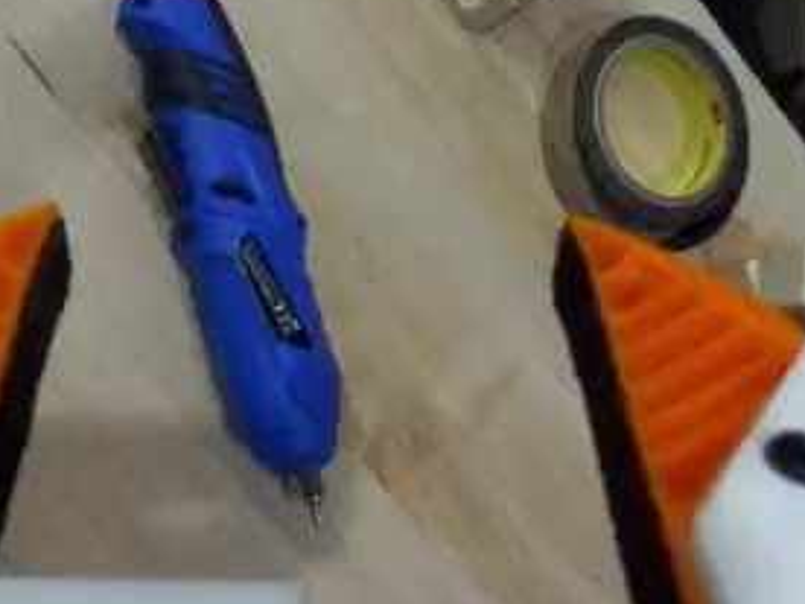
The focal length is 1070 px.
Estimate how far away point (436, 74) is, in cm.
51.1
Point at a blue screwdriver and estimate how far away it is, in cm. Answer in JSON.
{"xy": [211, 153], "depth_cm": 42.2}
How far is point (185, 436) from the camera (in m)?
0.436
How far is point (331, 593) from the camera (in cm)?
44.7
